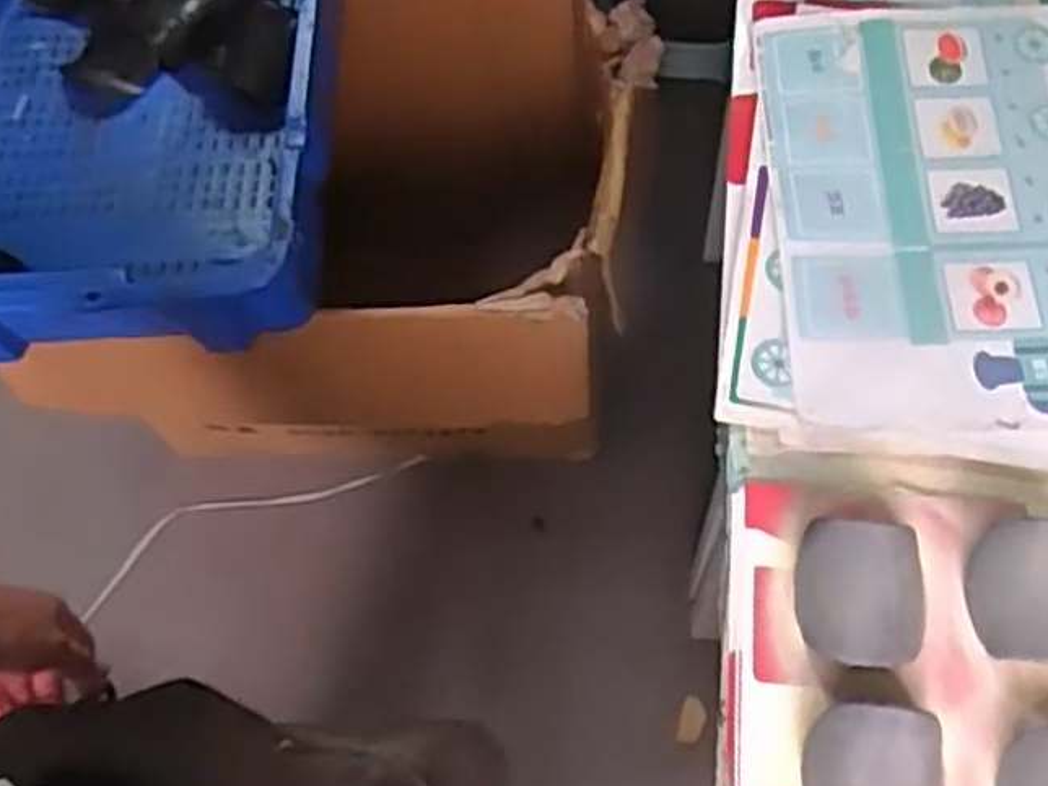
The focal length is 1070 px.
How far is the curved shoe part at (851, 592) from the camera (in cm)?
71.7
